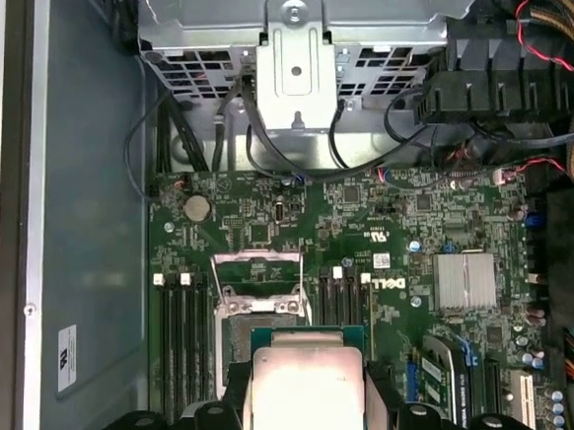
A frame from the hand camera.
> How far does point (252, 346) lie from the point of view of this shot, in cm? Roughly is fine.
The depth of point (252, 346) is 15 cm.
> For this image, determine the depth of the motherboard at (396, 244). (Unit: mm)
The estimated depth of the motherboard at (396, 244) from the camera is 312 mm.
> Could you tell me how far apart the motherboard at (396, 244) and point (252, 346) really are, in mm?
The estimated distance from point (252, 346) to the motherboard at (396, 244) is 191 mm.
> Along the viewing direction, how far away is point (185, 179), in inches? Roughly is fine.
From where the picture was taken, point (185, 179) is about 12 in away.
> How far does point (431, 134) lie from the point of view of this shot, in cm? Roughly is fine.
Point (431, 134) appears at a camera distance of 31 cm.
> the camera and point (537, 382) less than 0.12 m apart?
No
